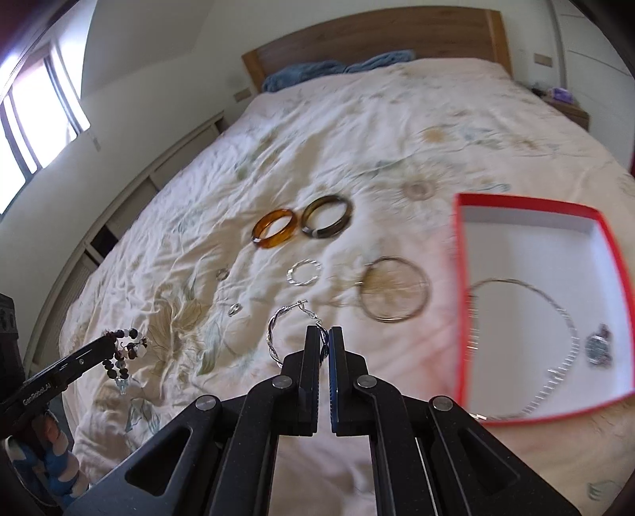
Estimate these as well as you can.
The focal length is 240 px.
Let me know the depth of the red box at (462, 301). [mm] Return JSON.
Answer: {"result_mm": 167}
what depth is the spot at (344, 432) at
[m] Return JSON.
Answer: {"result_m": 0.065}
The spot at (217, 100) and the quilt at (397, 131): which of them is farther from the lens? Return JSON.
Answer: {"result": "spot at (217, 100)"}
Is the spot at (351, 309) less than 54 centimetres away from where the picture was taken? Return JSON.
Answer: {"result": true}
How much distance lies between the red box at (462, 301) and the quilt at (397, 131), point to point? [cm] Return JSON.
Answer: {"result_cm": 42.6}
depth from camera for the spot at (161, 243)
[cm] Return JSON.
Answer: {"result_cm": 43.4}
